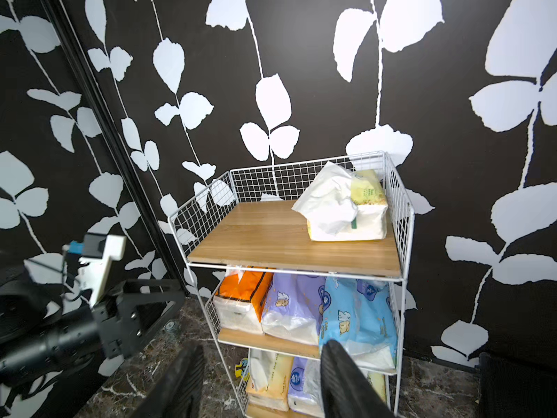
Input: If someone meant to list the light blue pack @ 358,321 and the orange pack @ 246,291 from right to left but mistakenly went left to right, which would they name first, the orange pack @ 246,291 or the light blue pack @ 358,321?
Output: The orange pack
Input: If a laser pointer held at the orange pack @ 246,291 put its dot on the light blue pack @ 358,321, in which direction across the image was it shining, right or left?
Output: Right
